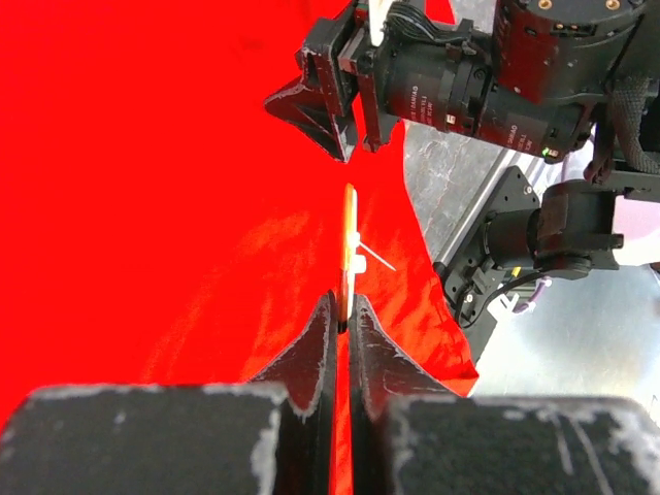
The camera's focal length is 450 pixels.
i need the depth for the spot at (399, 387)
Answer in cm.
7.6 cm.
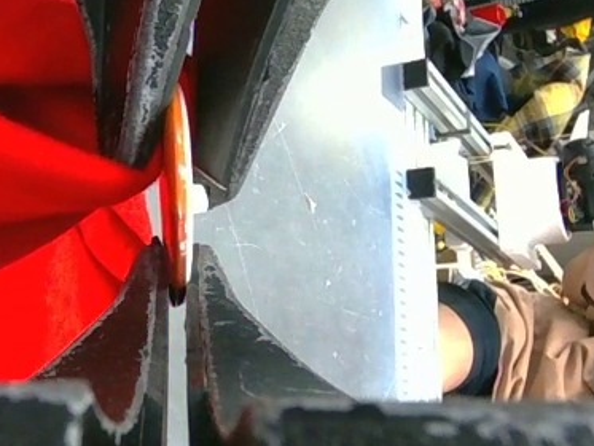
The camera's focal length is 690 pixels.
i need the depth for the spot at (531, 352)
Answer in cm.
102.0 cm.
